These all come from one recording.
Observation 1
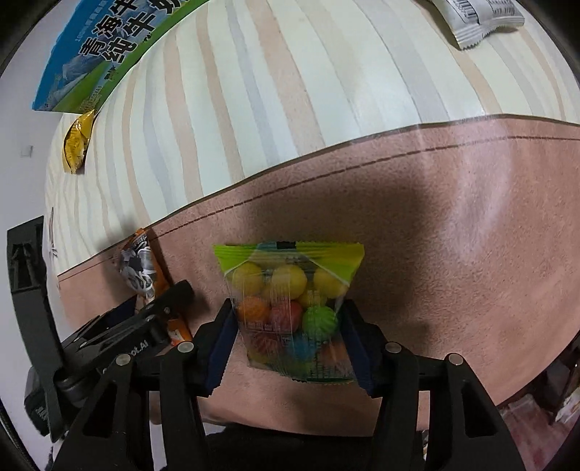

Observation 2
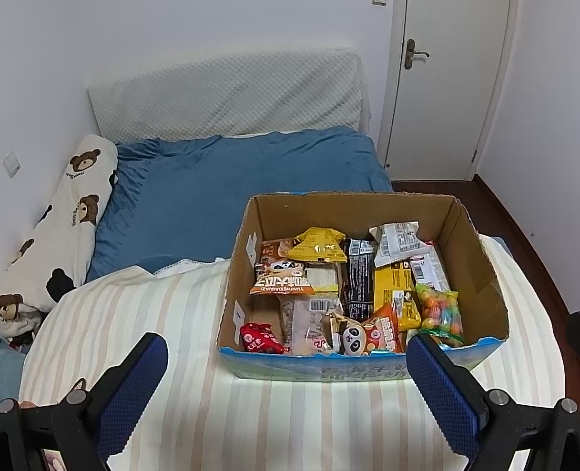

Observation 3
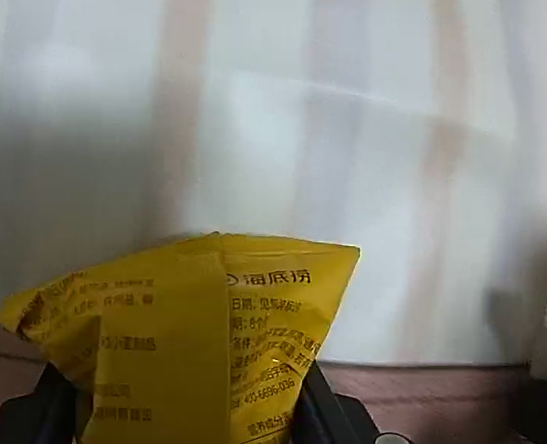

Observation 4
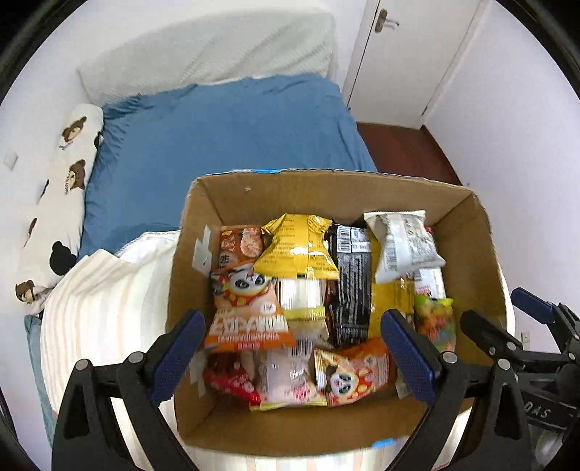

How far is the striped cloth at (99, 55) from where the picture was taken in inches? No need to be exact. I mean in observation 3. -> around 4 inches
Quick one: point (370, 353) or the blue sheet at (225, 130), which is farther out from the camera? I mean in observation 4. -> the blue sheet at (225, 130)
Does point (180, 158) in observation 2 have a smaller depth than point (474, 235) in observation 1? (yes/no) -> no
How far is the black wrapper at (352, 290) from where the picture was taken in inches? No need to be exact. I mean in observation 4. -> around 9 inches
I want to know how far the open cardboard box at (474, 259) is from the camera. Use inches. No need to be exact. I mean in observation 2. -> around 14 inches
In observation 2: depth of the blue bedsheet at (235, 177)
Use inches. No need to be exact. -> around 48 inches
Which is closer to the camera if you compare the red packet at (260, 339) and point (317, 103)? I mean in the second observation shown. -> the red packet at (260, 339)
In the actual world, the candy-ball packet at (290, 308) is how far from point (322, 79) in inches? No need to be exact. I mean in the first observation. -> around 5 inches
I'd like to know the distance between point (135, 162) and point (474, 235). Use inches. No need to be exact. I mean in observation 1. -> around 10 inches
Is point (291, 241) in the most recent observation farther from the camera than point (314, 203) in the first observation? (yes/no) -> yes
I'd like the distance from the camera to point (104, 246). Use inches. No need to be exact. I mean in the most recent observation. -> around 16 inches
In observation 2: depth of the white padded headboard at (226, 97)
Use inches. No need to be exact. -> around 55 inches
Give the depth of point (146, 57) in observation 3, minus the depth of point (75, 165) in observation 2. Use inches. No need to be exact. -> -38 inches
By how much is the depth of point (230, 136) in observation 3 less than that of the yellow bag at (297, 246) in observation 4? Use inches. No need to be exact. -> 4 inches
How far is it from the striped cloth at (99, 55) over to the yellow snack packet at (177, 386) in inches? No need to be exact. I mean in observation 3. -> around 3 inches
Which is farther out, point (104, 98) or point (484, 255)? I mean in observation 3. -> point (484, 255)
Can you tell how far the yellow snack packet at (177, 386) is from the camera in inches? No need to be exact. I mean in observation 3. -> around 3 inches
